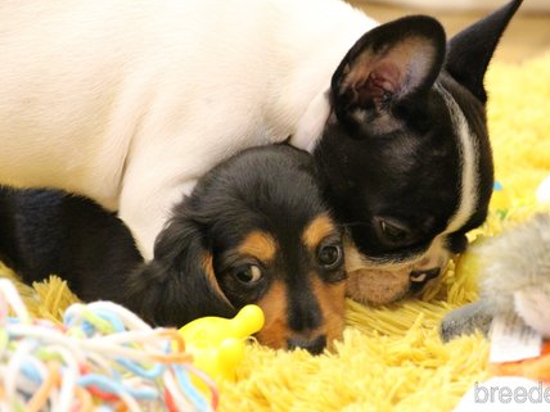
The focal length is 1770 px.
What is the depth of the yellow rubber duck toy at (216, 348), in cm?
73.4
